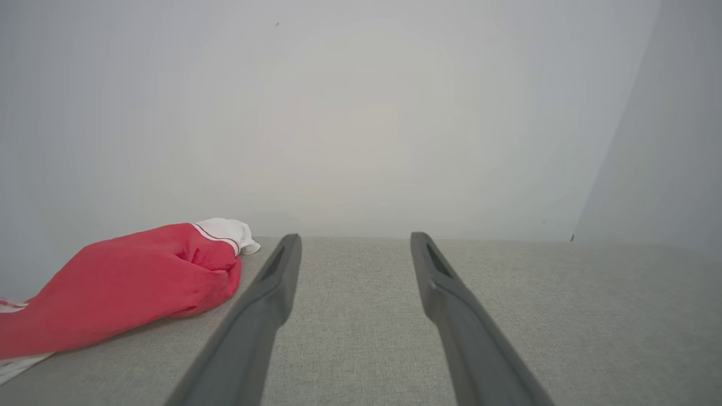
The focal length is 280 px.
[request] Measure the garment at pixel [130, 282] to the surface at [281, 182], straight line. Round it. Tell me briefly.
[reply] Best guess: 0.36 m.
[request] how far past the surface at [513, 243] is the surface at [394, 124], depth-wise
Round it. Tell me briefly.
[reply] Looks like 0.14 m.
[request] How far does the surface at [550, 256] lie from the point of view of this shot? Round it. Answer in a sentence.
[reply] It's 0.40 m away.
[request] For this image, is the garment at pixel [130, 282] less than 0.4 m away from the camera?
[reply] yes
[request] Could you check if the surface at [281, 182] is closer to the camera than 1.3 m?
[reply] yes
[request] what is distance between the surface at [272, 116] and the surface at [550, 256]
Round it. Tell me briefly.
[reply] ~0.54 m
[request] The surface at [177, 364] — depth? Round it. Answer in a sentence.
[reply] The depth is 0.24 m.
